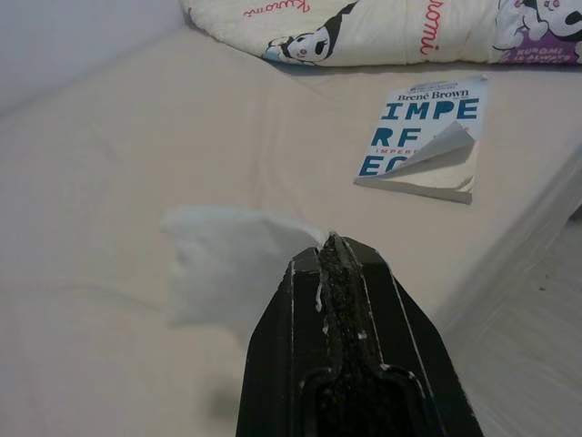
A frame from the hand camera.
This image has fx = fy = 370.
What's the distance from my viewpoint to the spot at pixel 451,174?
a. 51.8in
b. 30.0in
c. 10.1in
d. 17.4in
d.
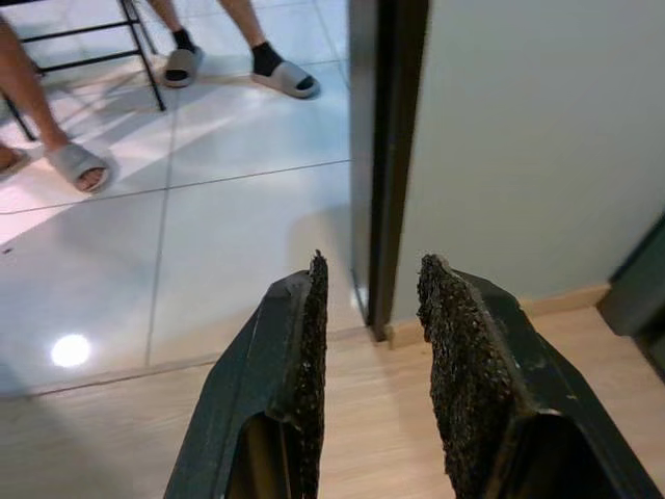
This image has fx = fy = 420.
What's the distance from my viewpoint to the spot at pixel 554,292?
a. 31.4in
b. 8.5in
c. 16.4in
a.
